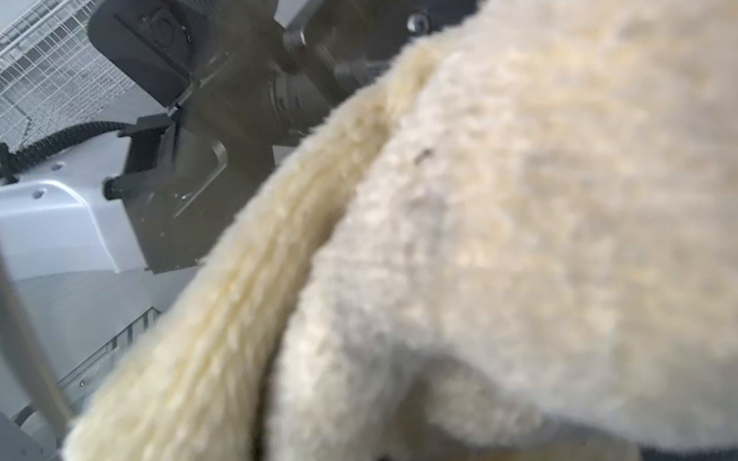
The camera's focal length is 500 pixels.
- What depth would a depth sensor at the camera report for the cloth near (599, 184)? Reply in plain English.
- I'd estimate 5.3 centimetres.
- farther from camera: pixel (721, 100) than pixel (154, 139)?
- No.
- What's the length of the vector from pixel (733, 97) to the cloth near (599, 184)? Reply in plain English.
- It comes to 1.3 centimetres.
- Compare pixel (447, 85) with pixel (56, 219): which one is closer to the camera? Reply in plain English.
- Pixel (447, 85) is the nearer one.
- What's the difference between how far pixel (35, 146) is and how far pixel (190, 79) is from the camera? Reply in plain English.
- That's about 3.3 centimetres.
